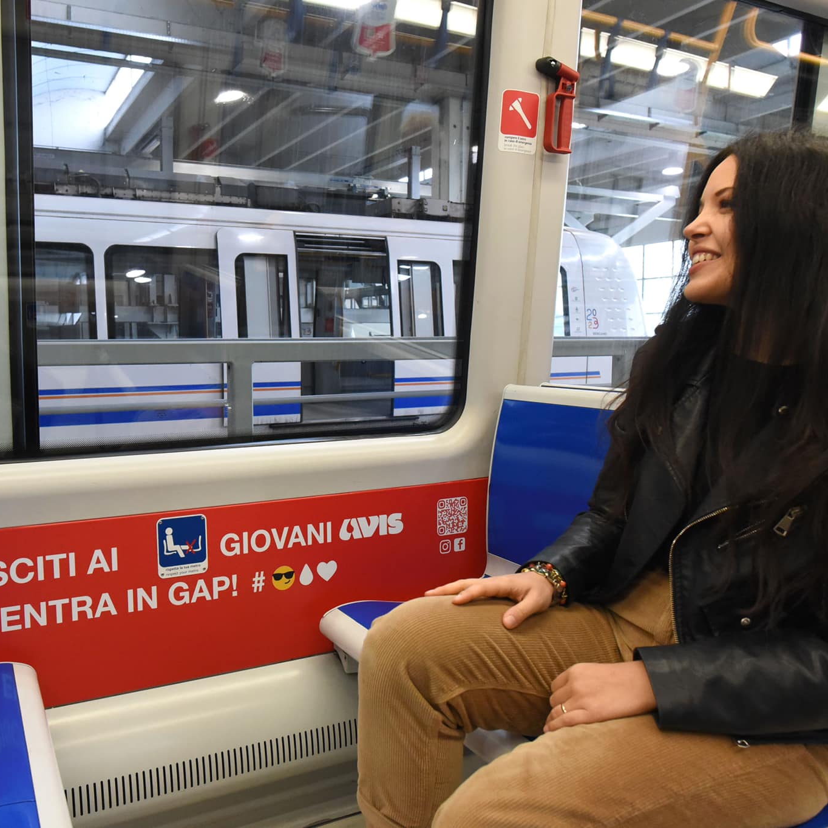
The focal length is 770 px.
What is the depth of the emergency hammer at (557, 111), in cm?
202.1
